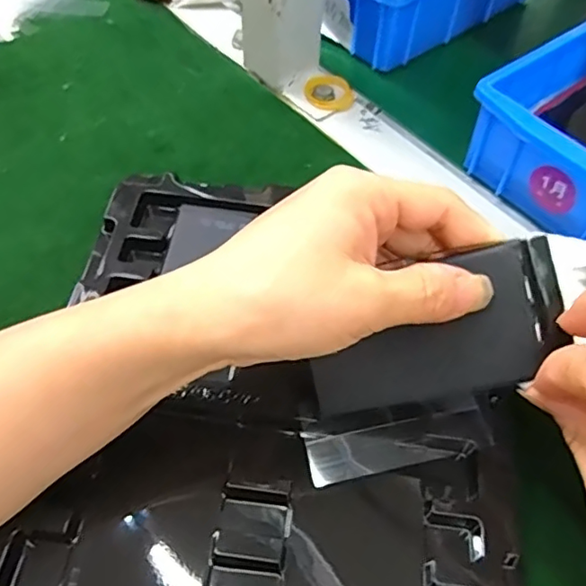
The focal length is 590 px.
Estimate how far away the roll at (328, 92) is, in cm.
41.7
